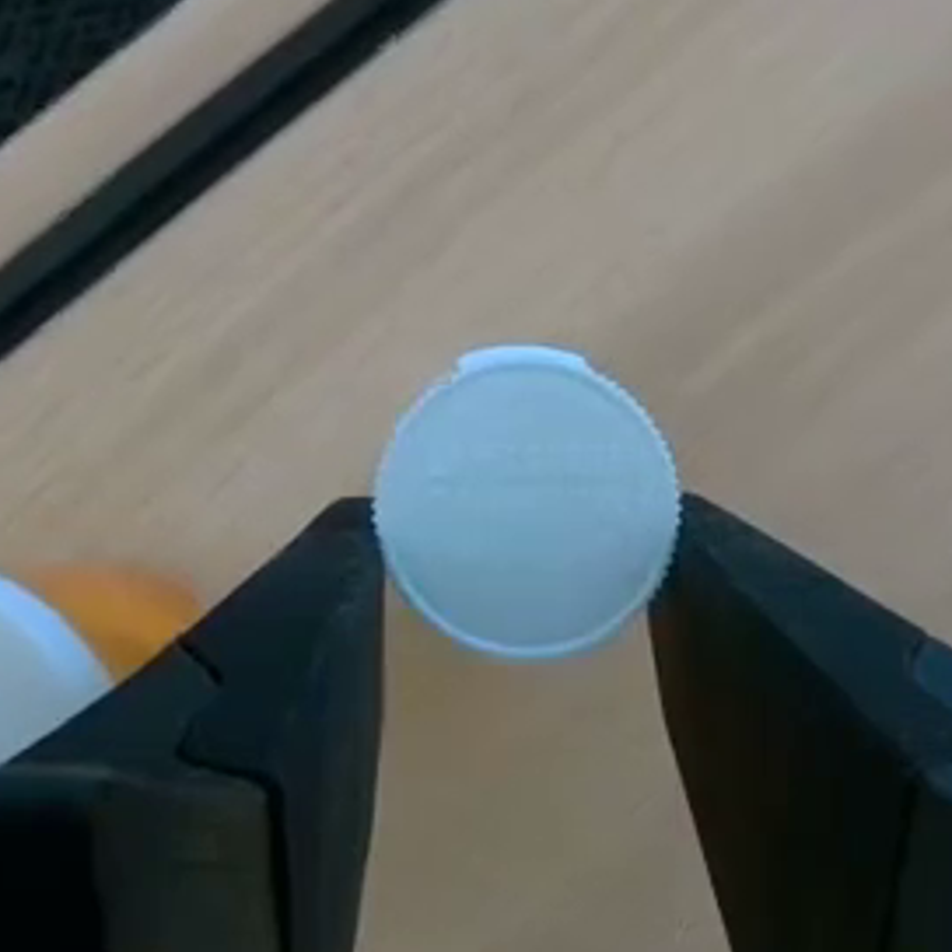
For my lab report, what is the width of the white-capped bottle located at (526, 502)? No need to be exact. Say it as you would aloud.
twenty-five millimetres
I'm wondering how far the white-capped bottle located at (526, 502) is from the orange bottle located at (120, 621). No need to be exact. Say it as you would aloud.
sixty-one millimetres
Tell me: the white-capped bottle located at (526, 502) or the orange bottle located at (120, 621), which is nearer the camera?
the white-capped bottle
